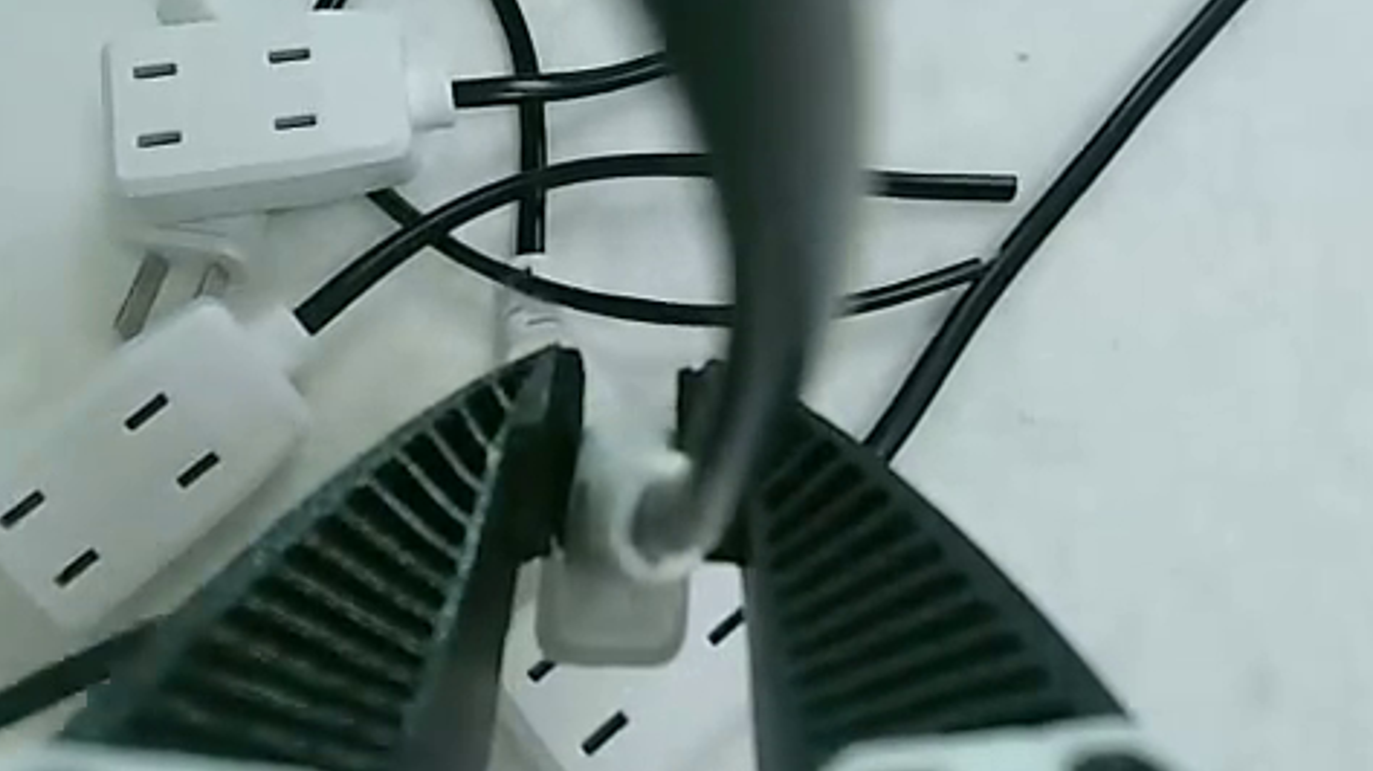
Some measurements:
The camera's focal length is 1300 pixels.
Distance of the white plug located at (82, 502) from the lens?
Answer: approximately 0.195 m
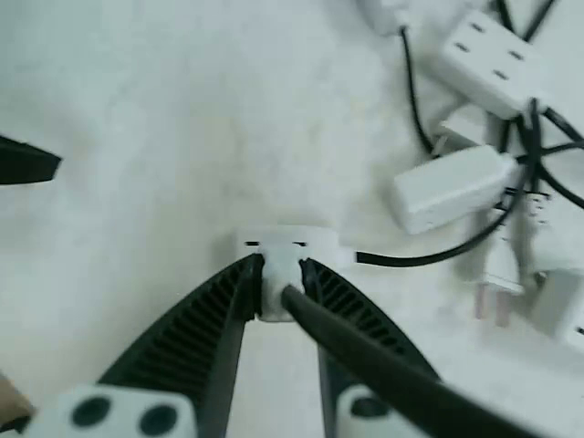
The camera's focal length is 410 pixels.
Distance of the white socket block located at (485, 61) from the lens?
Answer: approximately 0.193 m
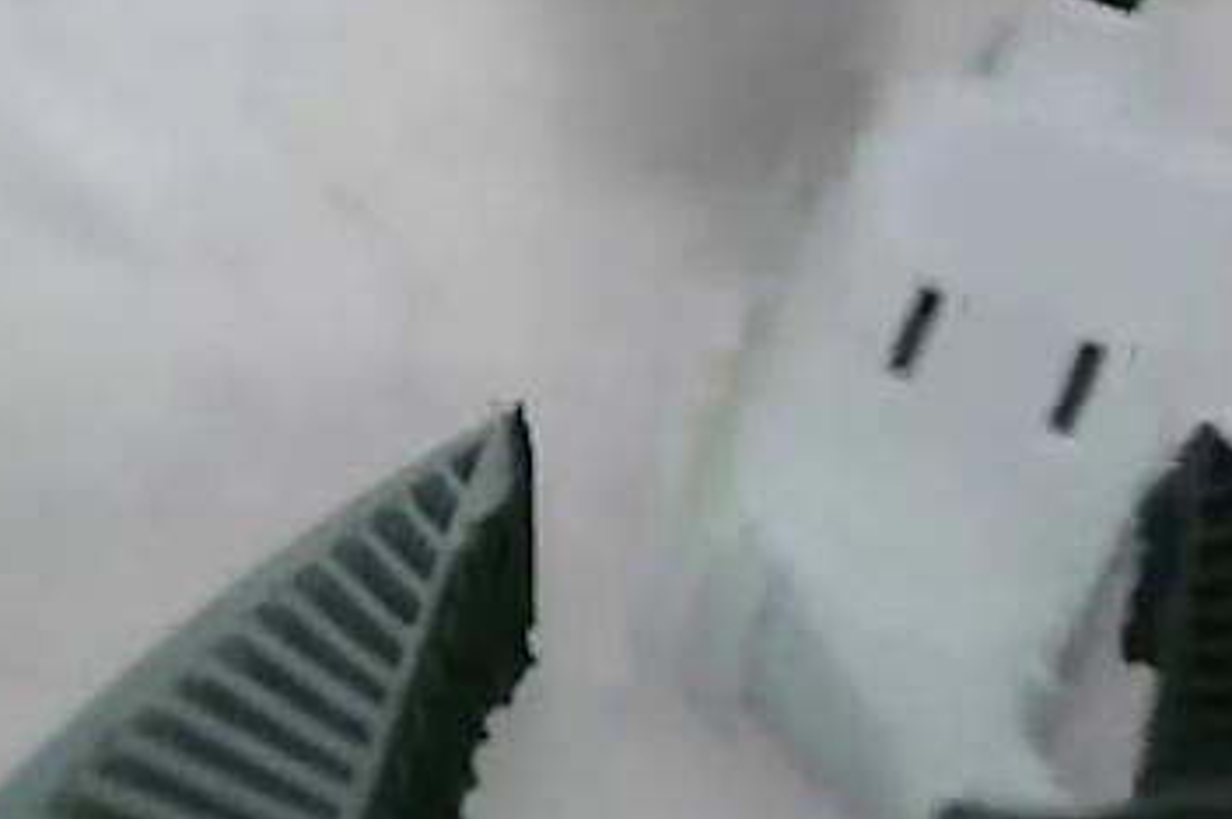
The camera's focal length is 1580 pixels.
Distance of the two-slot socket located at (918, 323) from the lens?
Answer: approximately 0.111 m
